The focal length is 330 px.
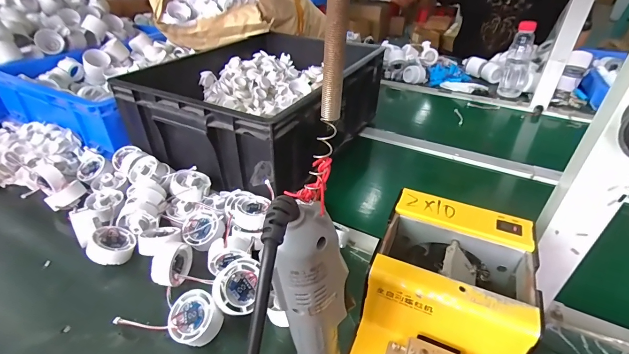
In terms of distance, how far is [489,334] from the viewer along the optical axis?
0.271 metres

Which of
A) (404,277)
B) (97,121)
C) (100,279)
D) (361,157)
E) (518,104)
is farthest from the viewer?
(518,104)

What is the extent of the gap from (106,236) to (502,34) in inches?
57.06

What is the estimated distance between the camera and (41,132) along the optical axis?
674 millimetres

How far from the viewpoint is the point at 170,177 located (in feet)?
1.845

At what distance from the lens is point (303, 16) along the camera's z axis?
102.4 centimetres

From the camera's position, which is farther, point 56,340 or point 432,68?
point 432,68

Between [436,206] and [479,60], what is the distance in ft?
3.146

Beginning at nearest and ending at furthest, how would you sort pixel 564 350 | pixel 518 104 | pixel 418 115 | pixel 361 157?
pixel 564 350 < pixel 361 157 < pixel 518 104 < pixel 418 115

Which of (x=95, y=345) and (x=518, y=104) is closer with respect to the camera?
(x=95, y=345)

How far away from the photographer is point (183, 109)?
508 mm

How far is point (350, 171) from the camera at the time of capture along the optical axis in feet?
2.560

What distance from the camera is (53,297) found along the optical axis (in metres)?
0.408

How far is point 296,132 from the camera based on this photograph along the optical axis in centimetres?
51.4

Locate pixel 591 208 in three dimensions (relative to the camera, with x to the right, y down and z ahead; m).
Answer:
(0.250, 0.029, 0.301)

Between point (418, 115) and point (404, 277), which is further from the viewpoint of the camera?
point (418, 115)

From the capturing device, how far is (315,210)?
162 mm

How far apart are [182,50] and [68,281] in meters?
0.738

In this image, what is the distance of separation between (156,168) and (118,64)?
465 mm

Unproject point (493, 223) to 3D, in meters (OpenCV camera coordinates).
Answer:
(0.166, 0.043, 0.309)

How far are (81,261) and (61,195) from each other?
0.431 feet

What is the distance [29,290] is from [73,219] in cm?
9.7

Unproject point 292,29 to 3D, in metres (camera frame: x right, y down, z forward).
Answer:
(-0.063, -0.424, 0.959)
